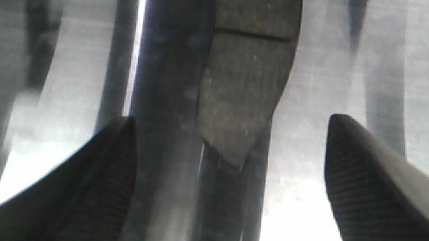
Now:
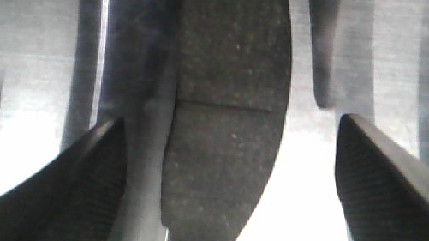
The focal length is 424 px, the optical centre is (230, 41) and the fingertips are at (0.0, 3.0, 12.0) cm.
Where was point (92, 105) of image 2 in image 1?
[140, 37]
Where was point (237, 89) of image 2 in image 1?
[259, 20]
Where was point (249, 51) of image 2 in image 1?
out of view
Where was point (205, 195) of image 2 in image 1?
[230, 106]
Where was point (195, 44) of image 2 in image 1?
out of view
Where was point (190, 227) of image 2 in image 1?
[218, 133]
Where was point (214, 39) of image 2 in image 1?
out of view
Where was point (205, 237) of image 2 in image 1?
[228, 142]
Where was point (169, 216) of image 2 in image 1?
[202, 123]
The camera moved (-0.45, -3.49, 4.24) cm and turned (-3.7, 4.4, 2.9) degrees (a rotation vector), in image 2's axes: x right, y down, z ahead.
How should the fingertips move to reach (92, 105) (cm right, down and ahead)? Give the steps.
Same point in image 1: (140, 37)
Lens distortion: small
With the camera's turn undone = (140, 37) rotated by (3.7, -4.4, -2.9) degrees = (104, 15)
Disparity in y = 15 - 105 = -90 px
Pixels from centre = 15 - 41 = -26 px
Depth = (focal length * move down - pixels from centre * move ahead) / disparity = (424 * (-3.49) - (-26) * 4.24) / (-90) = (-1479.76 - (-110.24)) / (-90) = -1369.52 / (-90) = 15.2 cm
Right of the camera = (x - centre x) * depth / focal length = (92 - 230) * 15.2 / 424 = -4.9 cm
Down from the camera = (y - centre y) * depth / focal length = (105 - 41) * 15.2 / 424 = 2.3 cm
From the fingertips = (right, down, depth) - fingertips = (-4.9, 2.3, 15.2) - (0.0, 3.0, 12.0) = (-4.9, -0.7, 3.2) cm
Between the fingers? no
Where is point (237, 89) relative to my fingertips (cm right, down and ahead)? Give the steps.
Same point in image 1: (259, 20)
Lens distortion: small
With the camera's turn undone = (259, 20) rotated by (3.7, -4.4, -2.9) degrees = (225, -8)
Disparity in y = -8 - 89 = -97 px
Pixels from centre = -8 - 41 = -49 px
Depth = (focal length * move down - pixels from centre * move ahead) / disparity = (424 * (-3.49) - (-49) * 4.24) / (-97) = (-1479.76 - (-207.76)) / (-97) = -1272 / (-97) = 13.1 cm
Right of the camera = (x - centre x) * depth / focal length = (237 - 230) * 13.1 / 424 = 0.2 cm
Down from the camera = (y - centre y) * depth / focal length = (89 - 41) * 13.1 / 424 = 1.5 cm
From the fingertips = (right, down, depth) - fingertips = (0.2, 1.5, 13.1) - (0.0, 3.0, 12.0) = (0.2, -1.5, 1.1) cm
Between the fingers? no
